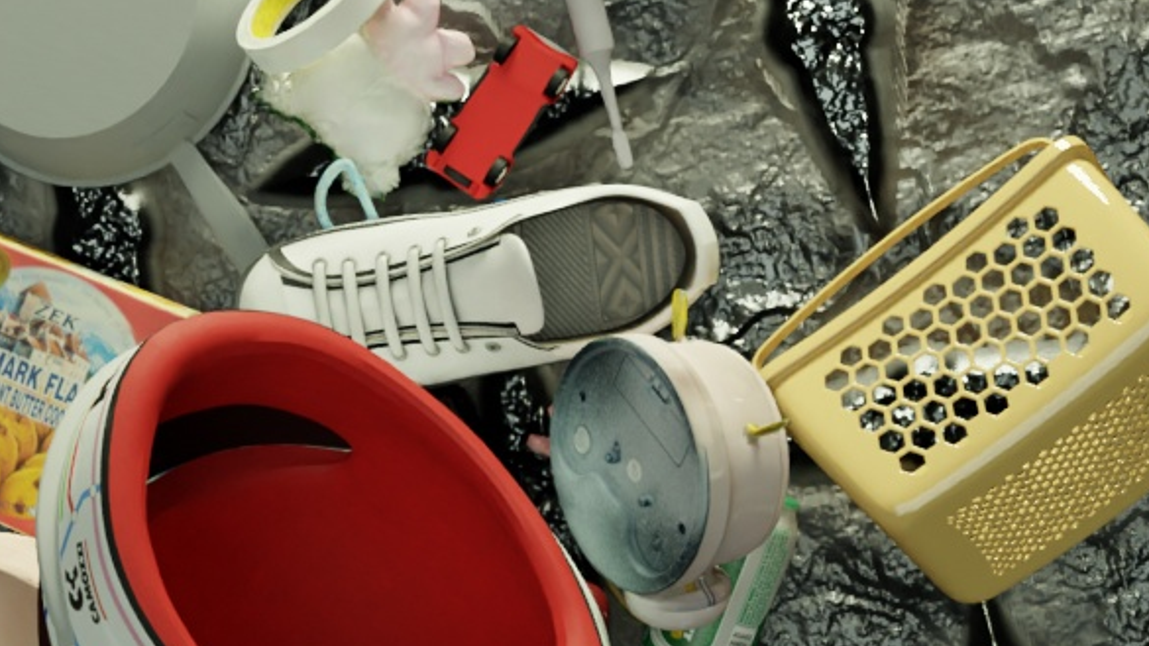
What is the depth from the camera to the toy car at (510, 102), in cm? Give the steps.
Edges: (552, 41), (452, 186)
Physical span parallel to the image plane: about 9.0 cm
Apparent span = sqrt((552 - 452)^2 + (186 - 41)^2) = 176 px
Focal length: about 1800 px
Depth = focal length * physical span / apparent span = 1800 * 9.0 / 176 = 92.0 cm
